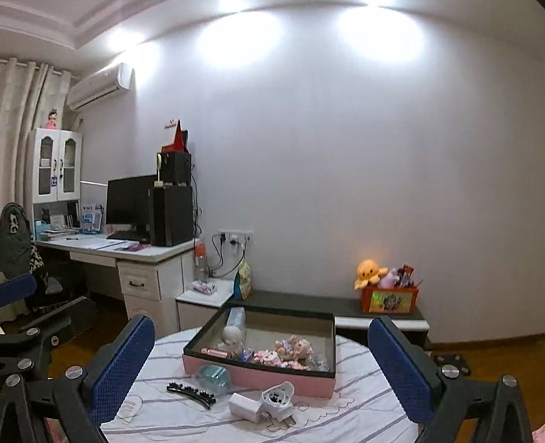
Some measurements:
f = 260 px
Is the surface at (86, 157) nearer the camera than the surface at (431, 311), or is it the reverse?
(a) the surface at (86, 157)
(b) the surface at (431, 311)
(b)
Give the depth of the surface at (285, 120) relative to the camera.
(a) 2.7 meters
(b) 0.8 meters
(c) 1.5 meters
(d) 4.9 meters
(c)
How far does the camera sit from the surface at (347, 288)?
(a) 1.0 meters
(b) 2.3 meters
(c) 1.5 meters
(c)
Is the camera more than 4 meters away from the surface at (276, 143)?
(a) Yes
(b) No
(b)
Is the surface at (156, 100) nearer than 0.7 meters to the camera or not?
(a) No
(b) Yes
(a)
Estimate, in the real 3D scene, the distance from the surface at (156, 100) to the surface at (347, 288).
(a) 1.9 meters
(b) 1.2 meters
(a)
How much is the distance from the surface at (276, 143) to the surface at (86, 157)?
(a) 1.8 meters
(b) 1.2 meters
(a)
